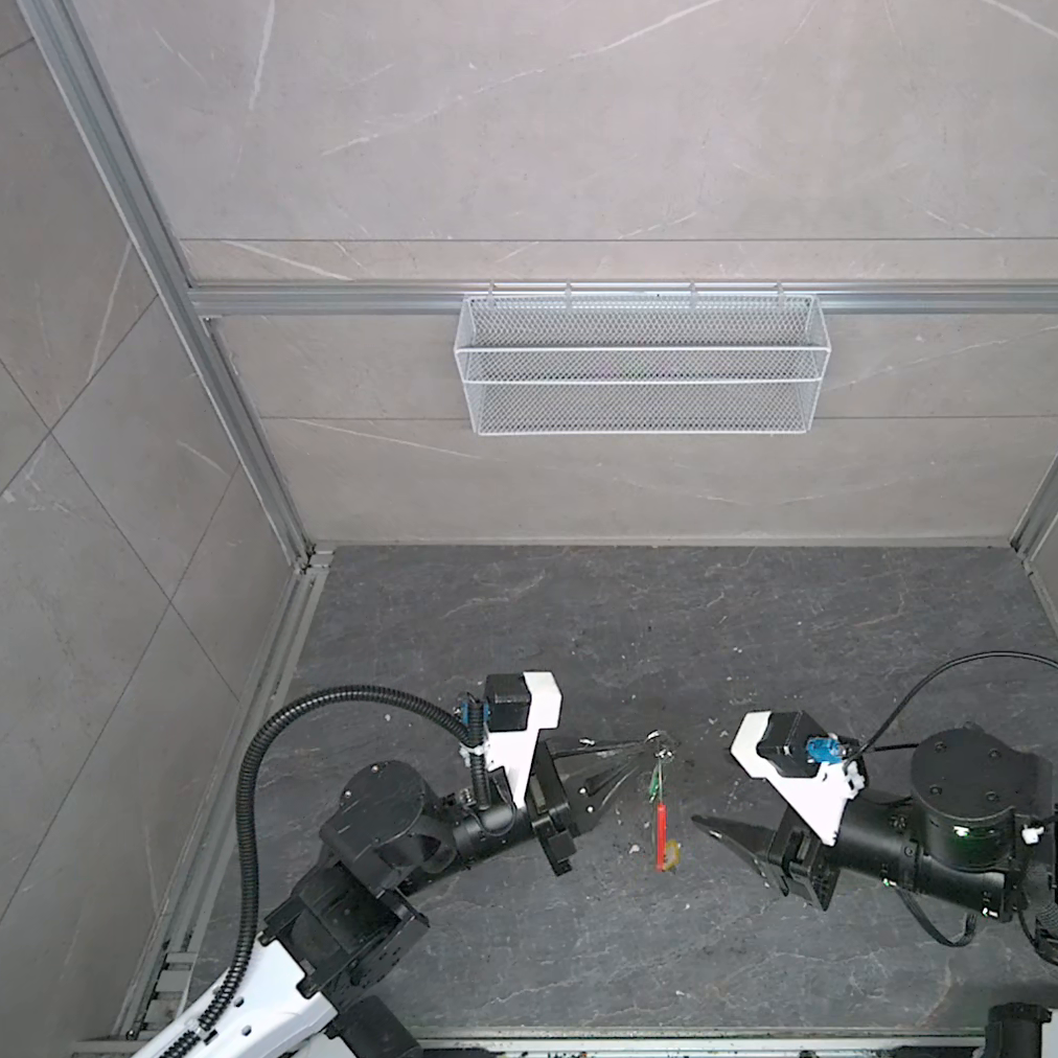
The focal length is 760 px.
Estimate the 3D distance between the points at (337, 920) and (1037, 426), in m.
1.093
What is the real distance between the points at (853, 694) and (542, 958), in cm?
53.4
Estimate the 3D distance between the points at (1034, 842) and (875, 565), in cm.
87.0
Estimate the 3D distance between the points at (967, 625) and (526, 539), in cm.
69.8
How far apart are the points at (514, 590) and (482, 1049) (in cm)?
61.8
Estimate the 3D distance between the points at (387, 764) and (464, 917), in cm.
44.0
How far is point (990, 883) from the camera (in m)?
0.436
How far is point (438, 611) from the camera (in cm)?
115.0
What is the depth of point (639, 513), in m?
1.218
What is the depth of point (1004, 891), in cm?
43.2
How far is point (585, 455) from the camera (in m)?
1.142
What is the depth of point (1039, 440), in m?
1.112
